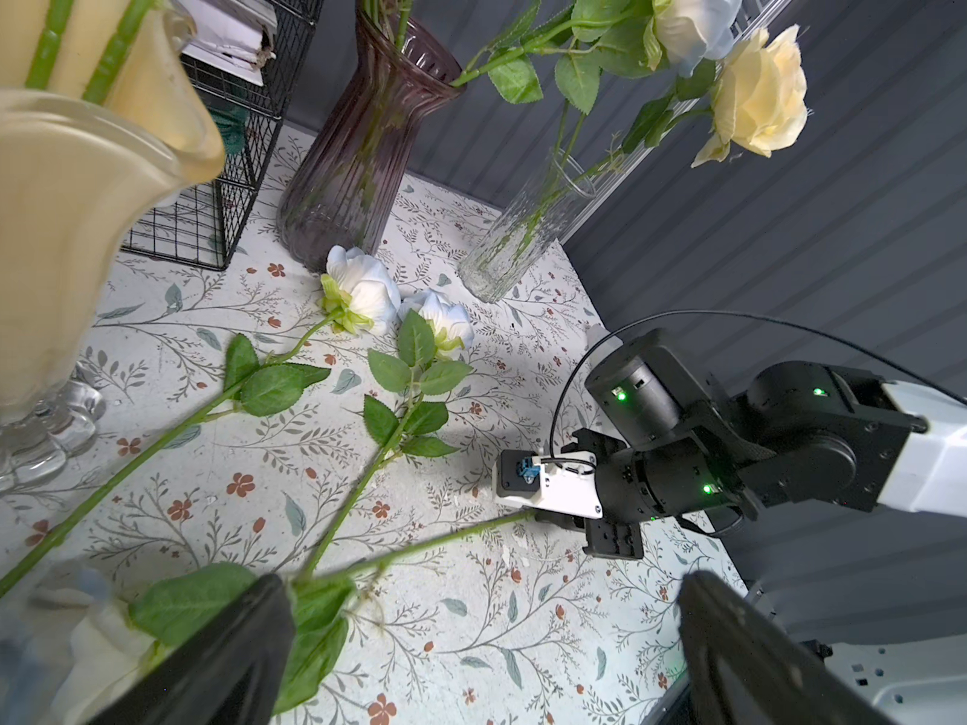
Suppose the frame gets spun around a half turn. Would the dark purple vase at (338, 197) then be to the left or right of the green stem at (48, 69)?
left

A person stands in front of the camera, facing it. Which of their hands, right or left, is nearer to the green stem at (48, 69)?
right

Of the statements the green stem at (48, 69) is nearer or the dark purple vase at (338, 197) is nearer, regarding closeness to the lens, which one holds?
the green stem is nearer

